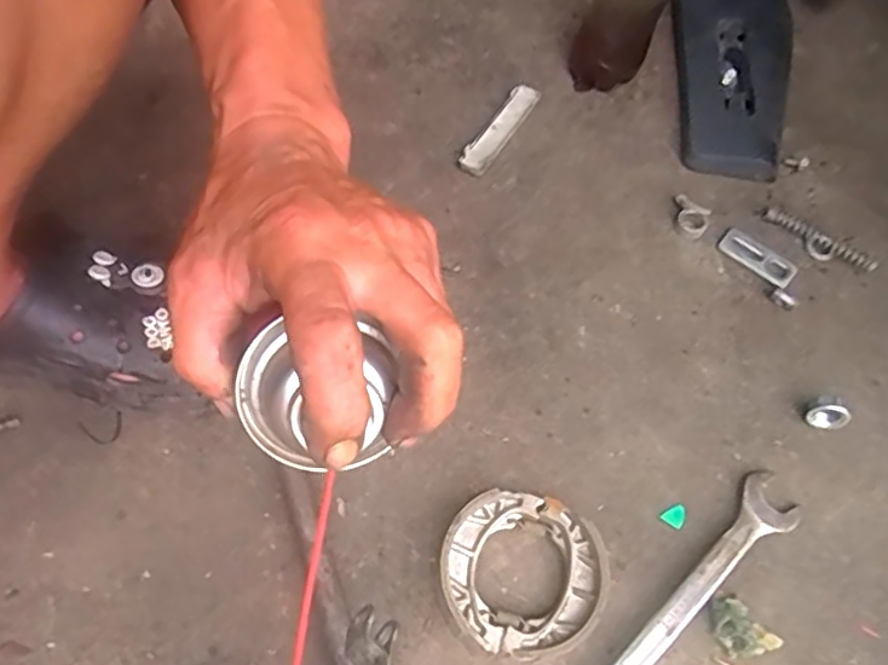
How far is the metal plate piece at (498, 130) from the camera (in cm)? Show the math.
Edge pixels: (533, 88), (464, 171)
True size ≈ 9.5 cm
Size in the image = √((533 − 464)² + (171 − 88)²) = 108 px
Focal length ≈ 710 px
Depth = focal length × true size / size in the image = 710 × 9.5 / 108 = 62.5 cm
